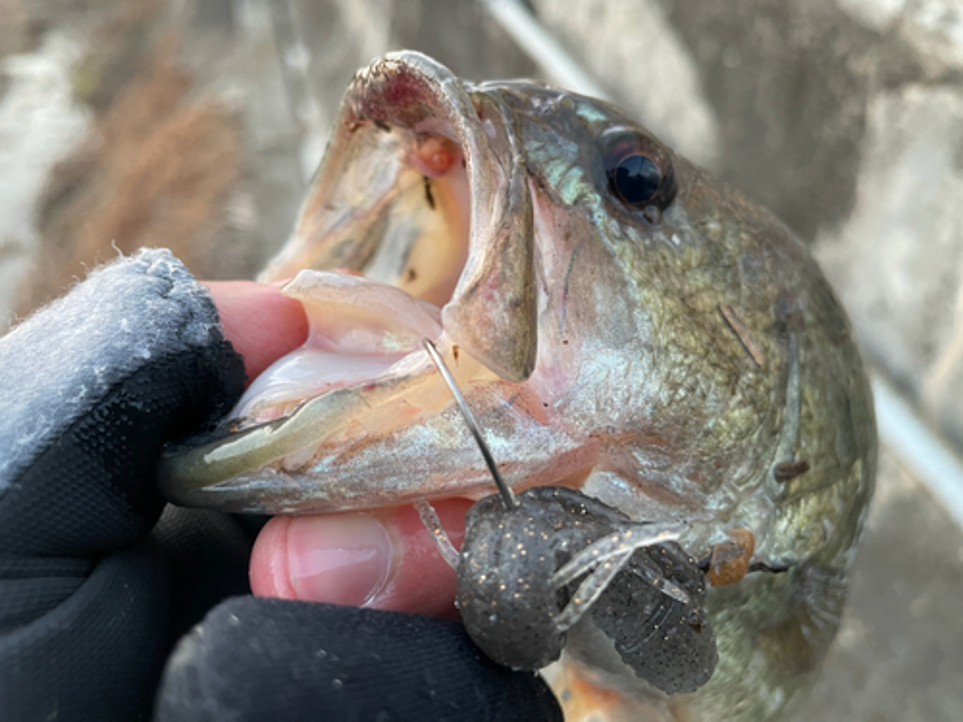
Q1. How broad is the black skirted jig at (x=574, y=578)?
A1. Around 2.0 centimetres

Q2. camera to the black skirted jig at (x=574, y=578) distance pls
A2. Around 10.2 centimetres

